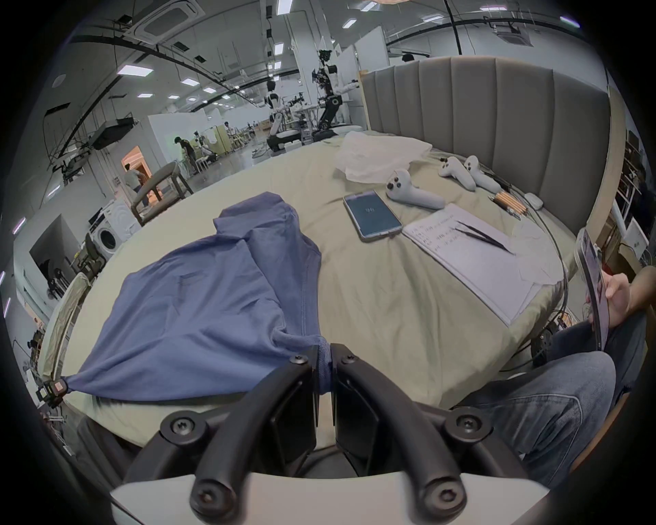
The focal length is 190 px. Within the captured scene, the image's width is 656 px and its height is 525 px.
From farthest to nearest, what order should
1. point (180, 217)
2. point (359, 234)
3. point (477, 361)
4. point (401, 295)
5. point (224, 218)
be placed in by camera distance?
point (180, 217) → point (224, 218) → point (359, 234) → point (401, 295) → point (477, 361)

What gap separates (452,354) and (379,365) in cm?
7.7

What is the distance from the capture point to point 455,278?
8.52 inches

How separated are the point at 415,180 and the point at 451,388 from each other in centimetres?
44.2

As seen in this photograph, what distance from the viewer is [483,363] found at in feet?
0.45

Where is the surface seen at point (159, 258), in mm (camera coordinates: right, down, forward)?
(-520, -14, 449)

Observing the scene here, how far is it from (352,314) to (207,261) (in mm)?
316

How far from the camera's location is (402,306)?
0.21 meters

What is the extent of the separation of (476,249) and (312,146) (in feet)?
3.08

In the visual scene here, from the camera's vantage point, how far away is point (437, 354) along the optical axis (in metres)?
0.16

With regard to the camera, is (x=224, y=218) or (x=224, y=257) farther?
(x=224, y=218)

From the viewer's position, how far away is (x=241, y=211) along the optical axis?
0.43m

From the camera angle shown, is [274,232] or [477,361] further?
[274,232]

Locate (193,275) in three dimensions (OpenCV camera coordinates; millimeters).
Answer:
(-275, 25, 334)

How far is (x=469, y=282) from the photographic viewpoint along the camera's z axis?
20.5cm

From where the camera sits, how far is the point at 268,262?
0.977 feet

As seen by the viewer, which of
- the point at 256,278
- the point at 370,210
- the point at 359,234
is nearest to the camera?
the point at 256,278

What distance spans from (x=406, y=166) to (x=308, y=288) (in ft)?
1.29

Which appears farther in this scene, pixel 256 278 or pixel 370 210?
pixel 370 210

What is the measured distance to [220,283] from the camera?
29.2 cm

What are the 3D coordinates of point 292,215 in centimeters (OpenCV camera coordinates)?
(-7.0, -9.3, 36.8)

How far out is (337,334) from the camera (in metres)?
0.21

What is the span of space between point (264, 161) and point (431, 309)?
1.04 metres
